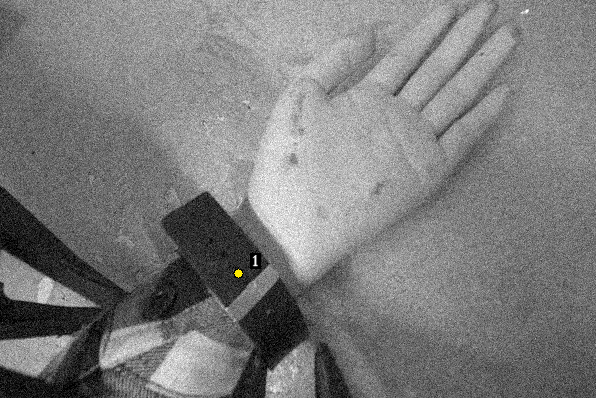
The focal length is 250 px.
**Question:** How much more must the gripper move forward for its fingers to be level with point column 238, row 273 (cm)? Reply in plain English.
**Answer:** That'd be 0.6 cm.

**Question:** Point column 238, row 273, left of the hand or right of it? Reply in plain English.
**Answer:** Should be left.

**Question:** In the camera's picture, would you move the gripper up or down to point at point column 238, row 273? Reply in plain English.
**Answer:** Up in the wrist-cam view.

